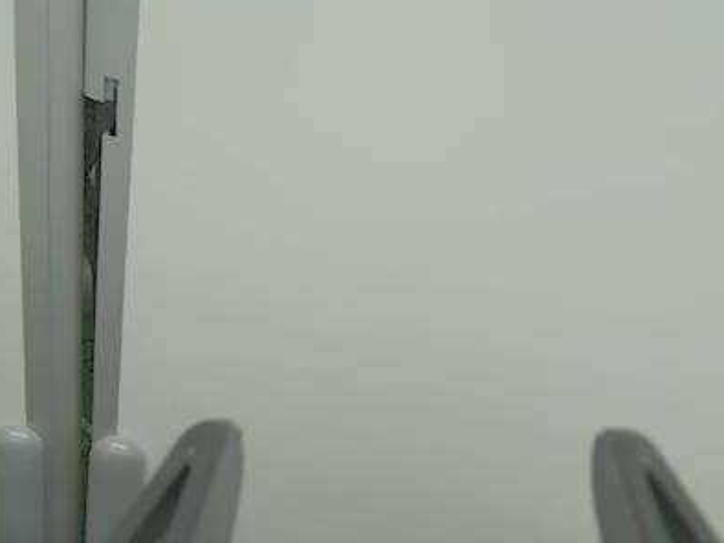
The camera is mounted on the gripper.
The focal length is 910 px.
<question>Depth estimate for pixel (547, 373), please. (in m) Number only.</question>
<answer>0.638</answer>
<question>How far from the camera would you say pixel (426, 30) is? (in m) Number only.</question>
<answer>0.549</answer>
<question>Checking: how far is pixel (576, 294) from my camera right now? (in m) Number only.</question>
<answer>0.611</answer>
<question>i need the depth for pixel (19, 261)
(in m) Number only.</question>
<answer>0.621</answer>
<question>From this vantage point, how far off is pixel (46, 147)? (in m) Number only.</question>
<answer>0.589</answer>
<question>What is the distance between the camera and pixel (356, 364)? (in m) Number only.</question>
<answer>0.642</answer>
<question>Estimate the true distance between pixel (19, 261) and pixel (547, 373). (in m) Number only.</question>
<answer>0.369</answer>
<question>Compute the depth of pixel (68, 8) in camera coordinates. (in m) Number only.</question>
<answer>0.558</answer>
